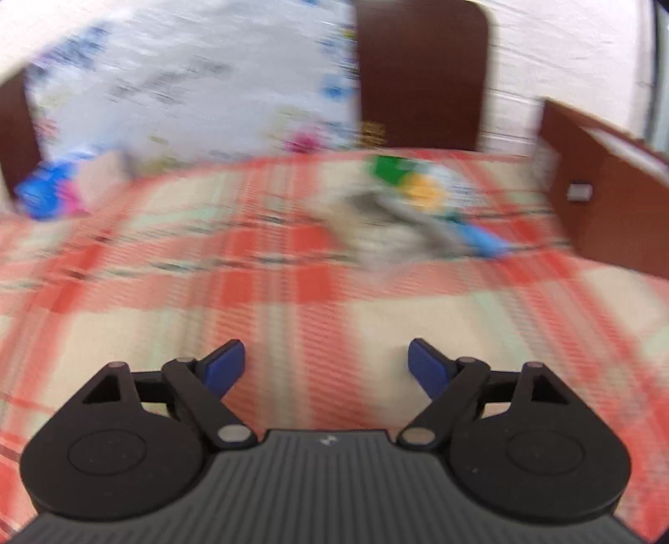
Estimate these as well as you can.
The distance from the camera to pixel (524, 215) is 26 cm.
Pixel (472, 266) and pixel (524, 215) are 12 cm apart.
The 3D distance between pixel (145, 293) and pixel (312, 94) comes to 30 cm.
A straight line from pixel (348, 375) to pixel (153, 78) would be 40 cm long.
The depth of pixel (145, 293) is 19 cm.
Between pixel (312, 94) and pixel (348, 375), the one lying at greater depth is pixel (312, 94).
Comparing how far pixel (159, 318) and pixel (472, 266) are from the camera, the farther is pixel (472, 266).
Pixel (153, 78) sits 30 cm from the camera.
